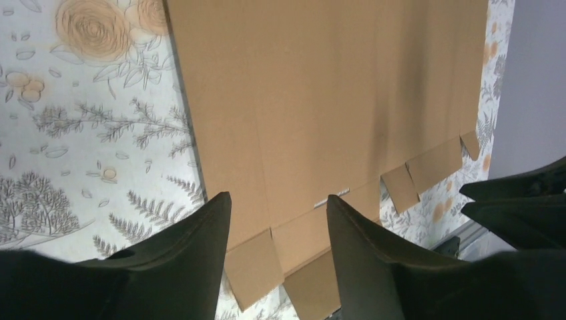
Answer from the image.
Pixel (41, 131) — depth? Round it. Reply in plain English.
Somewhere near 17 cm.

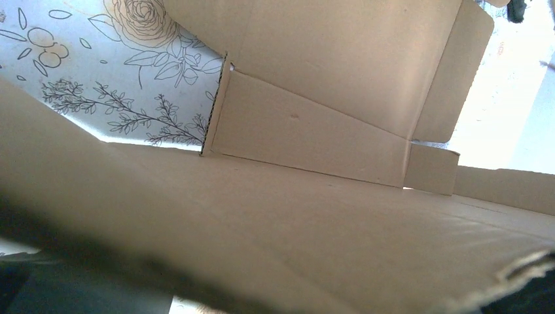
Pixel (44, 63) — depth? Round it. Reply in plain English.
Somewhere near 14 cm.

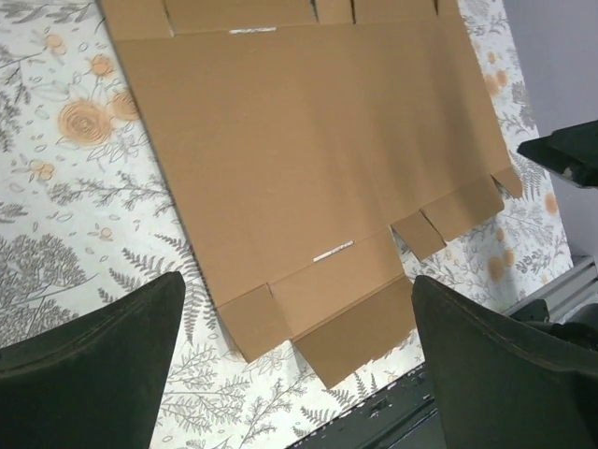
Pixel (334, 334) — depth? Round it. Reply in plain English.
Somewhere near 42 cm.

